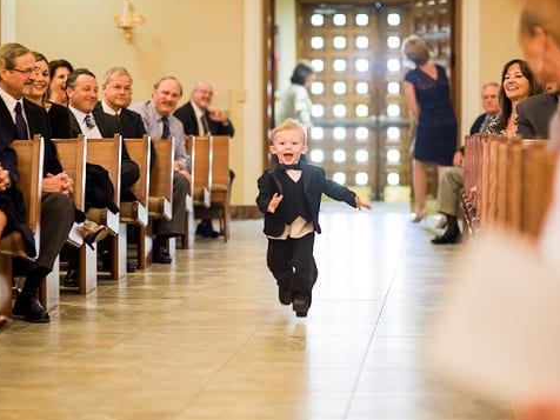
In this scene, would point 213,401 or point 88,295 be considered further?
point 88,295

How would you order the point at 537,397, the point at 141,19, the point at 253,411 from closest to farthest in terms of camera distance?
the point at 537,397 → the point at 253,411 → the point at 141,19

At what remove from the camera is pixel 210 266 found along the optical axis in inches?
351

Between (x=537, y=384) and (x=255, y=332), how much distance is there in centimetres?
423

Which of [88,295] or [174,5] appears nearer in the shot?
[88,295]

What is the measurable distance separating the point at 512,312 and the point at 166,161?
7.53m

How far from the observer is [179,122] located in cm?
1023

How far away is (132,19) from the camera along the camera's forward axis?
13.3 metres

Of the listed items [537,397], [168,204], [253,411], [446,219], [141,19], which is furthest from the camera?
[141,19]

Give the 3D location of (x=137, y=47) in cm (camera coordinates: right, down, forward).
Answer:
(-153, -174, 1343)

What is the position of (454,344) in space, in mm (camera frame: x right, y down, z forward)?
(243, 186, 1743)

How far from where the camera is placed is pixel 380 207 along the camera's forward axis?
51.1ft

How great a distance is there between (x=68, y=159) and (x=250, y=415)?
11.4ft

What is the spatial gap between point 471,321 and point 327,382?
2916 mm

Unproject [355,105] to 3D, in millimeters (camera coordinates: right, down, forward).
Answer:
(1091, -1506, 18037)

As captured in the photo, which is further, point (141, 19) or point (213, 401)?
point (141, 19)

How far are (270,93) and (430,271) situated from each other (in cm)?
546

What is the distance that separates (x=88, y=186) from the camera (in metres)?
7.56

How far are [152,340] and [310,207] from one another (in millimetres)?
1100

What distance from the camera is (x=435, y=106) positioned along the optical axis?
40.5ft

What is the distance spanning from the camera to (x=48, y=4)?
13.6 m

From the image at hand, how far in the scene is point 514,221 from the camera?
335cm

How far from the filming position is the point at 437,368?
4.84 metres
